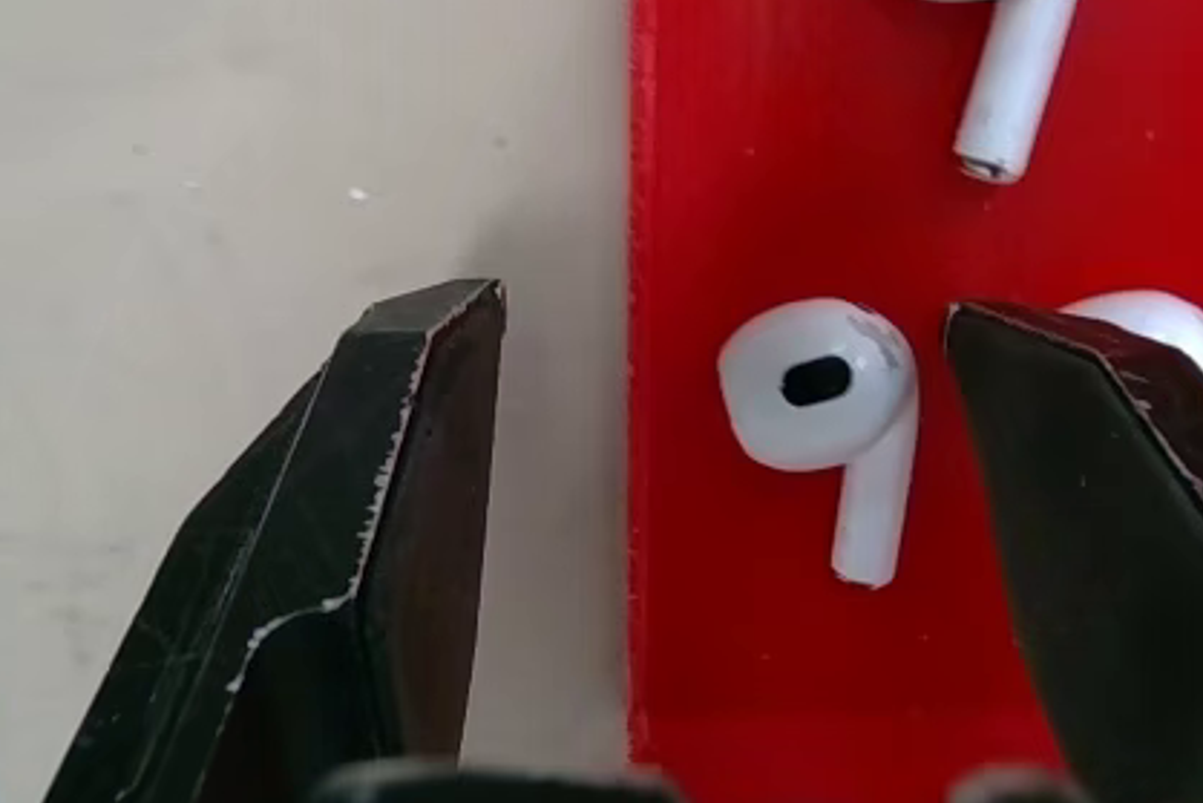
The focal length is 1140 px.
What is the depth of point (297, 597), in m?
0.06
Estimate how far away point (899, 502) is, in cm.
10.8
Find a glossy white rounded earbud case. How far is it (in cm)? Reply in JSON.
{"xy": [818, 378], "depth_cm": 10.0}
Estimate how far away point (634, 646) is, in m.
0.11
